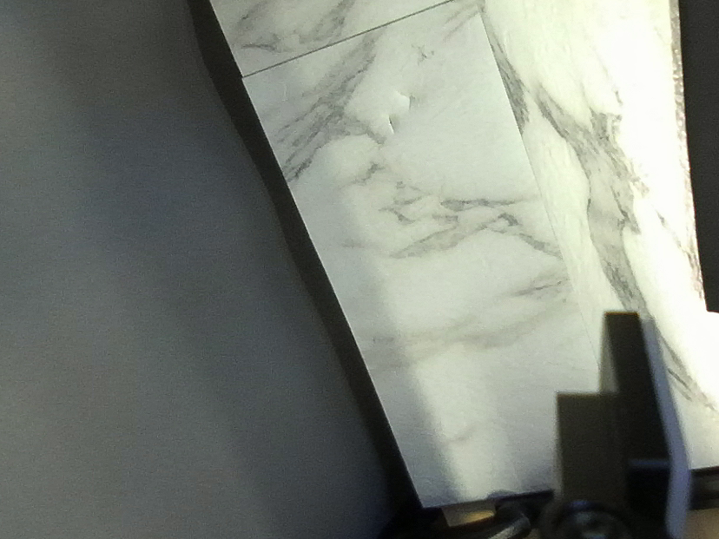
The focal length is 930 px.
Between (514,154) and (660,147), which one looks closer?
(660,147)

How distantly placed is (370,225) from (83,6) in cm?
19.2

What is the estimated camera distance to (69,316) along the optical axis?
496mm

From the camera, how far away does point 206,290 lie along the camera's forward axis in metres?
0.576

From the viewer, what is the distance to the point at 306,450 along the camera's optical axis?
617mm

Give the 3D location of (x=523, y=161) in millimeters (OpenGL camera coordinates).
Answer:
(93, 62, -540)

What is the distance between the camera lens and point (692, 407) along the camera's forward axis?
0.546 metres

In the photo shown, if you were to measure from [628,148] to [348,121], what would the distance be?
166 mm

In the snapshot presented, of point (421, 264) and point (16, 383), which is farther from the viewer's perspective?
point (421, 264)

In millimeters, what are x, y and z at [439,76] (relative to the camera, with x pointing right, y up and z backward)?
(46, 107, -545)

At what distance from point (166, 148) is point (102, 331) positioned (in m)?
0.122

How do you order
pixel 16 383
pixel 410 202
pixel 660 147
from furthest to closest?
pixel 410 202 → pixel 660 147 → pixel 16 383

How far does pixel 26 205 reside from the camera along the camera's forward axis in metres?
0.492

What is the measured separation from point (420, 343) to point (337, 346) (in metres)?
0.060

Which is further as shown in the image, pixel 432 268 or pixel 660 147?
pixel 432 268

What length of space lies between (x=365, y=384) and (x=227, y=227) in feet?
0.449

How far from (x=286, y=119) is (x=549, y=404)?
237 millimetres

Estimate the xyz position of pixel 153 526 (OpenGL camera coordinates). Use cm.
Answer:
(-10.5, -13.3, -50.5)

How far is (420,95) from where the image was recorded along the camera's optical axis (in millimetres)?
554

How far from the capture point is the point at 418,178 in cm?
57.2

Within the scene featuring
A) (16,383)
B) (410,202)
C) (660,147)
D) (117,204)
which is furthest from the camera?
(410,202)

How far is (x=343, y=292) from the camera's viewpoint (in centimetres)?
62.4

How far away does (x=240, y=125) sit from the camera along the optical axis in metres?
0.614
